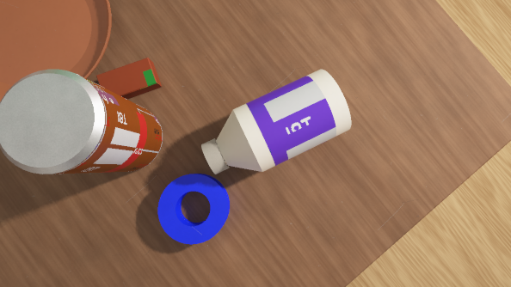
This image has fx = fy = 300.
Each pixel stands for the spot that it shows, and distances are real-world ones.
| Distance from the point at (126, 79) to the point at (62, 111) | 12 cm |
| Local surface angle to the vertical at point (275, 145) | 59° |
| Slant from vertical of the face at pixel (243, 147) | 52° |
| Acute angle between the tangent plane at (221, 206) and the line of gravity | 90° |
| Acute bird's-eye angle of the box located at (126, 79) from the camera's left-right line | 21° |
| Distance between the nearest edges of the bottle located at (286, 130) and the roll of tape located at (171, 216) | 1 cm |
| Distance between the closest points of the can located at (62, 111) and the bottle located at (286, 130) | 4 cm |
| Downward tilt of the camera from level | 85° |
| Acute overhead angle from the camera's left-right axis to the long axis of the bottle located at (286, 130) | 25° |
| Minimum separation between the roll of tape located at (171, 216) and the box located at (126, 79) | 9 cm |
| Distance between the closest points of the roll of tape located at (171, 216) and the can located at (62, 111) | 3 cm |
